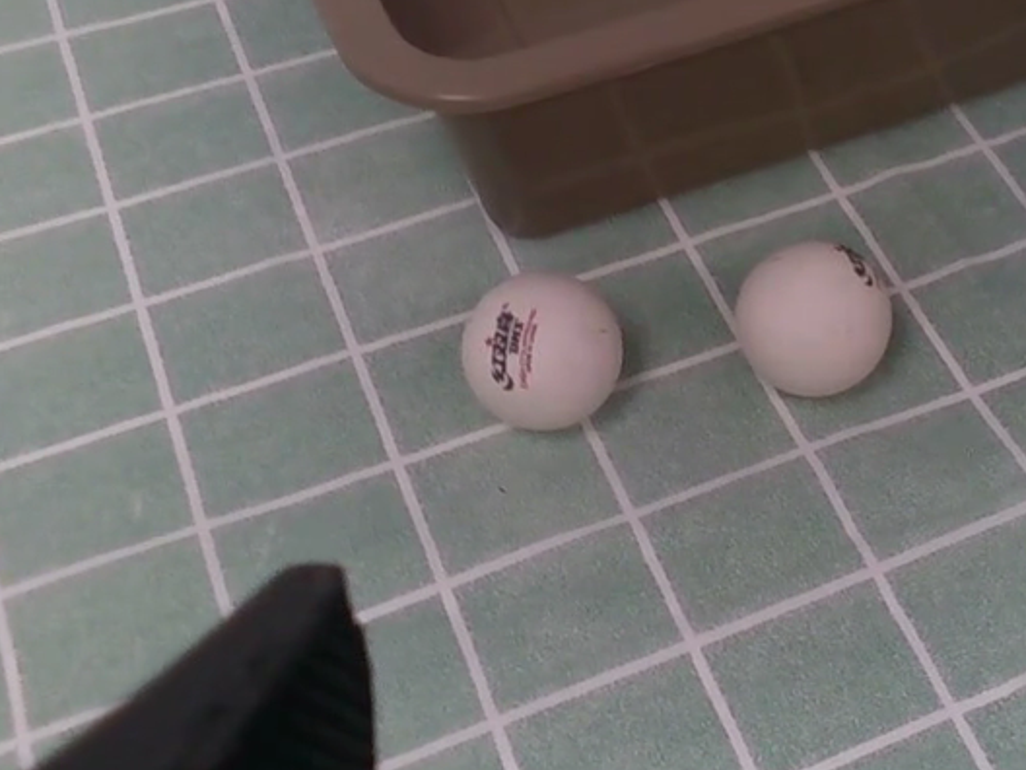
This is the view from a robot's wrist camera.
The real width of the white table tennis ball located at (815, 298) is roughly 0.037 meters.
